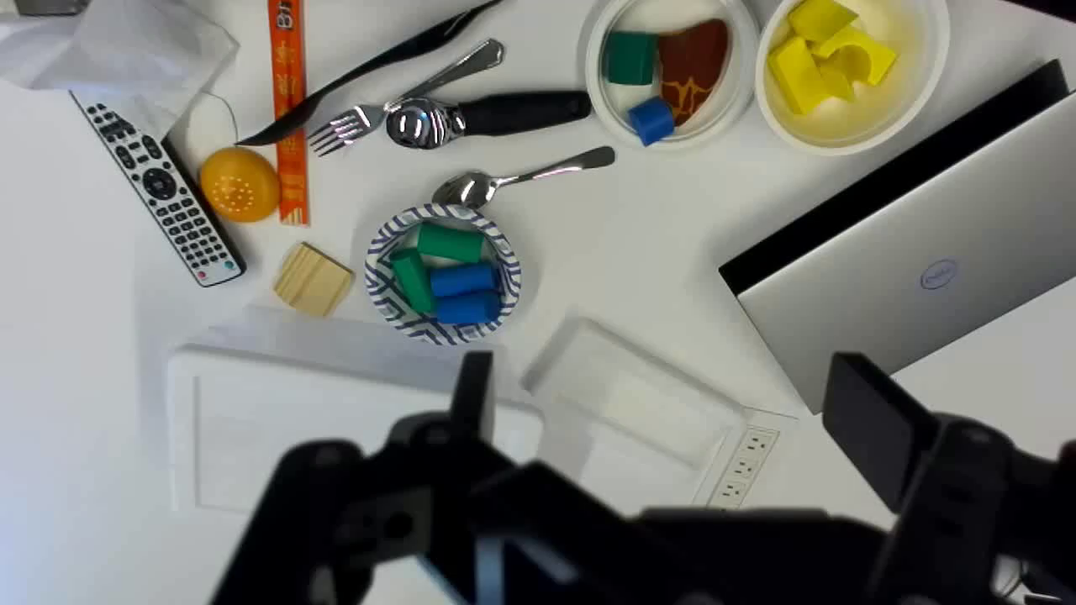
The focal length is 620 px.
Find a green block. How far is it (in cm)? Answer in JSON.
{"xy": [630, 57], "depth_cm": 51.1}
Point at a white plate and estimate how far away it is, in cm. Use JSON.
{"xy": [601, 110], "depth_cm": 54.8}
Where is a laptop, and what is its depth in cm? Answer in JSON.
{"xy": [916, 269], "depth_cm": 58.9}
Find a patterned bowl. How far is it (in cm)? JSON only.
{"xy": [382, 289], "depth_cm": 60.1}
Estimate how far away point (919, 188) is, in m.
0.540
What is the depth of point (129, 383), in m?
0.679
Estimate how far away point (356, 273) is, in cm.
62.5
